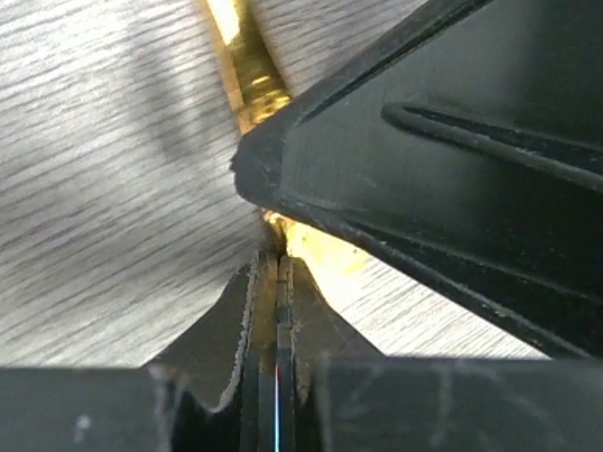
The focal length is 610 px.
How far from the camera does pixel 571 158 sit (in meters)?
0.080

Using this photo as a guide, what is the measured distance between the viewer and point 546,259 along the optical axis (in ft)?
0.288

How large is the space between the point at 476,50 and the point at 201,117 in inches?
2.15

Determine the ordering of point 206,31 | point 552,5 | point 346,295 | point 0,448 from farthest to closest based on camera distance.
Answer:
point 346,295 > point 206,31 > point 552,5 > point 0,448

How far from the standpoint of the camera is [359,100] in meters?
0.097

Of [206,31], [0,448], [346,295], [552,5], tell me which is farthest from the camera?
[346,295]

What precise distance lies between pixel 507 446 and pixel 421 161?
6.5 centimetres

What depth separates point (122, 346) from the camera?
0.415 ft

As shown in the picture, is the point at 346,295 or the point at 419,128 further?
the point at 346,295

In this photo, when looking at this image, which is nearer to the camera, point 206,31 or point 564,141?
point 564,141

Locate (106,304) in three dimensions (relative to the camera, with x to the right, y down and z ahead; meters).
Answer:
(-0.038, 0.015, 0.120)

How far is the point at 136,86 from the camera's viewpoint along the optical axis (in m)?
0.108

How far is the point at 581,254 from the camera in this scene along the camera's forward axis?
85 millimetres

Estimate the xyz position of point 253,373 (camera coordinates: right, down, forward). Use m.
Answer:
(-0.006, 0.019, 0.080)

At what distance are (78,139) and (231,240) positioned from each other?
0.130 feet

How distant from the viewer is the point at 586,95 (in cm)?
7.9

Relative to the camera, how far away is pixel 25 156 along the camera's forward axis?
103 millimetres

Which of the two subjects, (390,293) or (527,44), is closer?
(527,44)

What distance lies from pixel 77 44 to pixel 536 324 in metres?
0.084

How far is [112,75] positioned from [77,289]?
1.58 inches

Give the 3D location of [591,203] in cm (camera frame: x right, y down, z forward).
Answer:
(3.8, -0.3, 8.2)

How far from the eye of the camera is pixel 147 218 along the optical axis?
0.119 m

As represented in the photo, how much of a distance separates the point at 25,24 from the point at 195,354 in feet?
0.193
